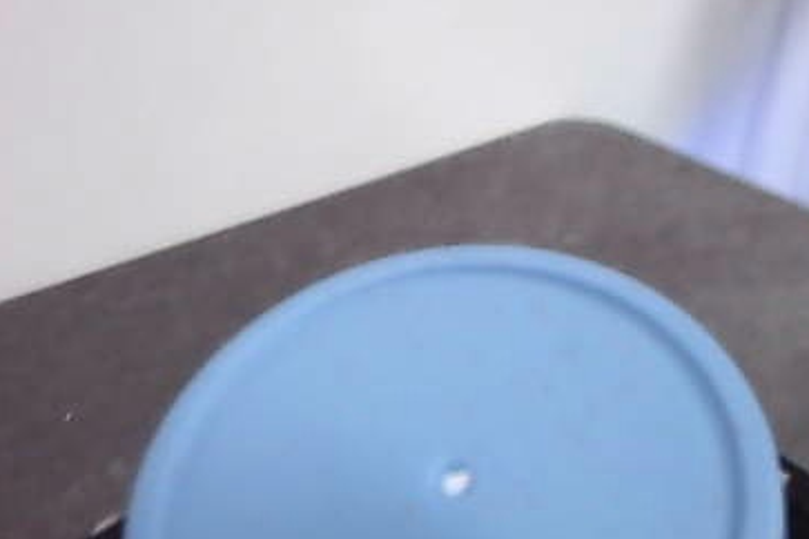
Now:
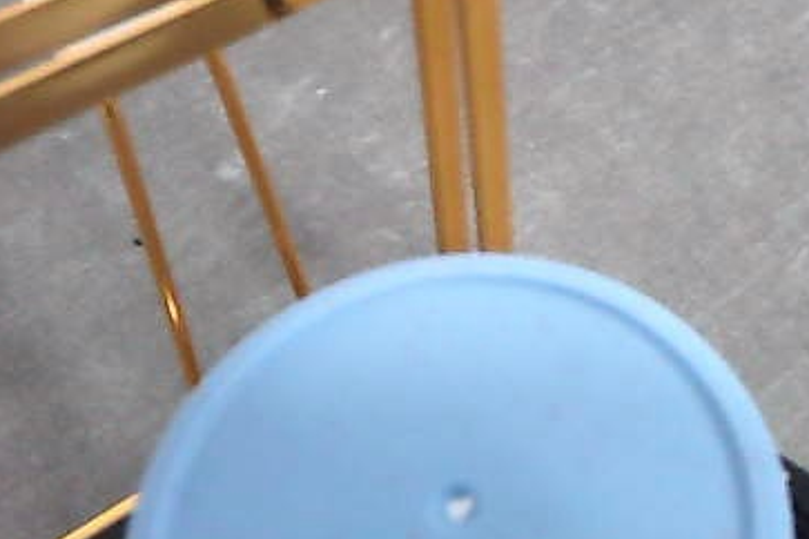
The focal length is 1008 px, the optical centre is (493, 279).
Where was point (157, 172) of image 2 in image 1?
out of view
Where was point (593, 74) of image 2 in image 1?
hidden
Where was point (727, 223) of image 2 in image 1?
out of view
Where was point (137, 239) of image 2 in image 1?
out of view
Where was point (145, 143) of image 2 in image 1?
out of view
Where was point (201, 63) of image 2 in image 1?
hidden
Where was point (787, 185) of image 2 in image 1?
out of view
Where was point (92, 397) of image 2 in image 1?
out of view
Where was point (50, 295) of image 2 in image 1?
out of view
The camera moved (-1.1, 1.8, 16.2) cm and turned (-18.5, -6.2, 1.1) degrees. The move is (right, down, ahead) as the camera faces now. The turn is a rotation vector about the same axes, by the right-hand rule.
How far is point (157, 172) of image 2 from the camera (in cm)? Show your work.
Same point in image 1: out of view, so can't triangulate
Estimated depth ~ 34.0 cm
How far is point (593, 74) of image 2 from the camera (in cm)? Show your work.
Same point in image 1: hidden, so can't triangulate
Estimated depth ~ 35.9 cm
